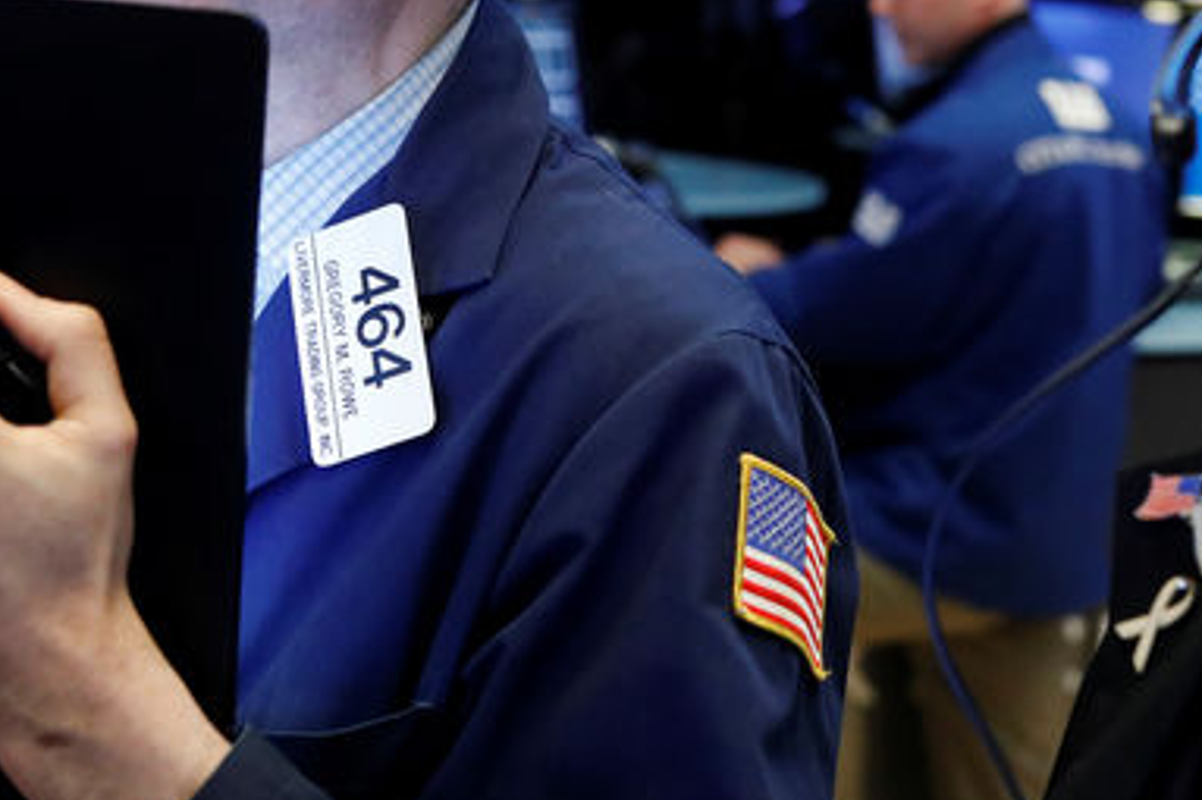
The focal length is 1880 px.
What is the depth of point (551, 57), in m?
3.383
